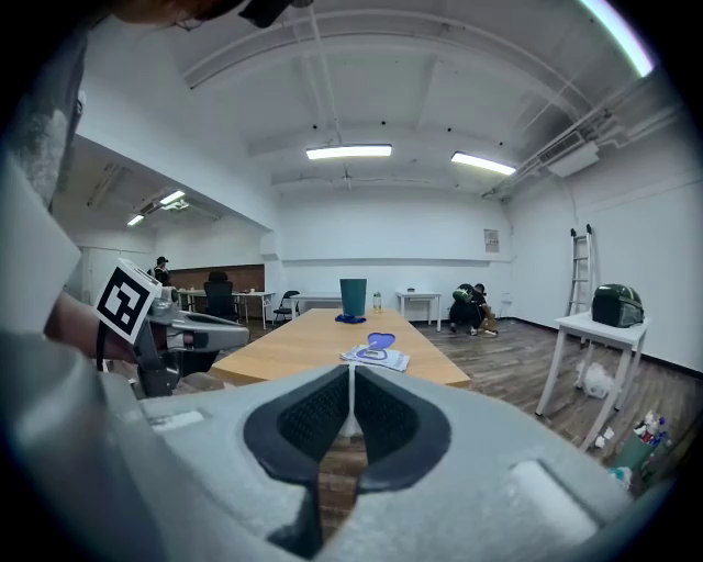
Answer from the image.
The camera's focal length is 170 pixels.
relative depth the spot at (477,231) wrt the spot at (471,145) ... 126cm
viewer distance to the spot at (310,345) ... 67cm
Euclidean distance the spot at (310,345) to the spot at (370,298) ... 290cm
